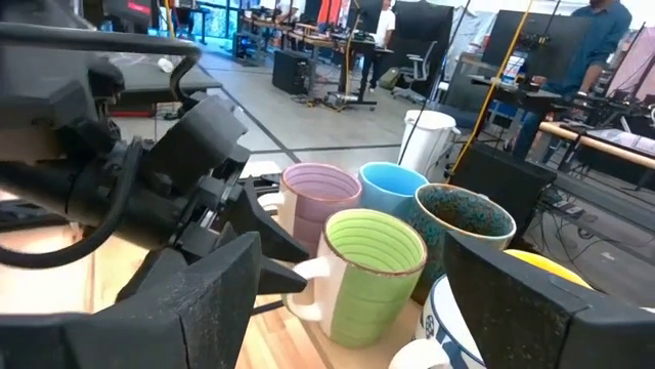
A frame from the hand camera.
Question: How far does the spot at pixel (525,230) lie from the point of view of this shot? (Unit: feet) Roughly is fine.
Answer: ~8 feet

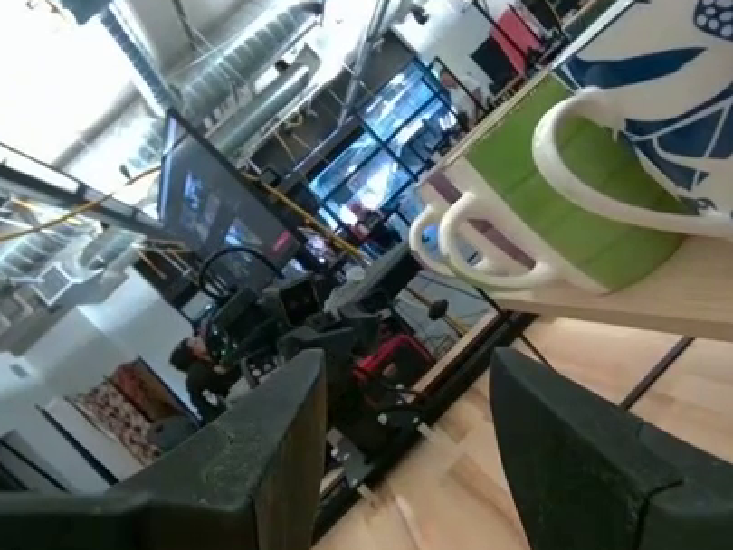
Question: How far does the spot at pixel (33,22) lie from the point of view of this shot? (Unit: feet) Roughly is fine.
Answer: ~11 feet

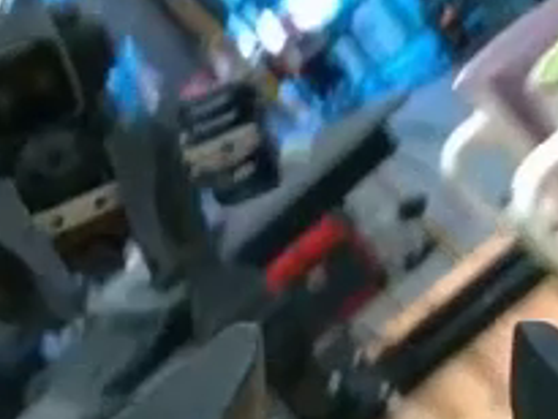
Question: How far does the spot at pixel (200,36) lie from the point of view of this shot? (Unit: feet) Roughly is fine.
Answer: ~4 feet

